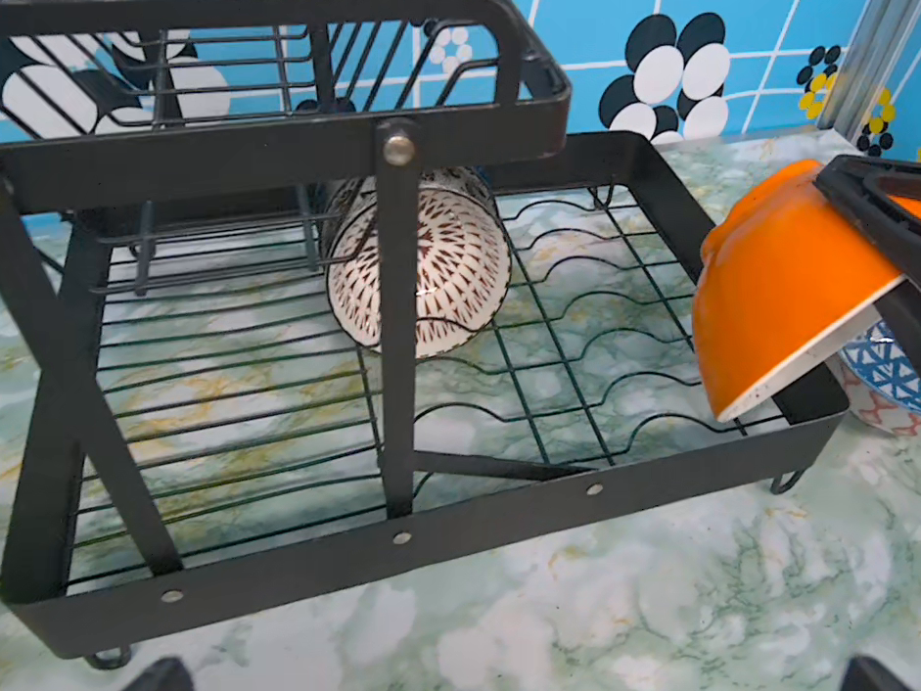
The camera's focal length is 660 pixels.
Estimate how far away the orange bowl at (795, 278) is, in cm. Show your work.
Physical size ≈ 6.6 cm
Edges: (695, 344), (852, 227)
Apparent size = √((852 - 695)² + (344 - 227)²) = 196 px
Distance from the camera = focal length · physical size / apparent size = 660 · 6.6 / 196 = 22.2 cm
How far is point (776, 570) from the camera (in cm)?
37.0
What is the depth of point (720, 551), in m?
0.375
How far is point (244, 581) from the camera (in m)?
0.283
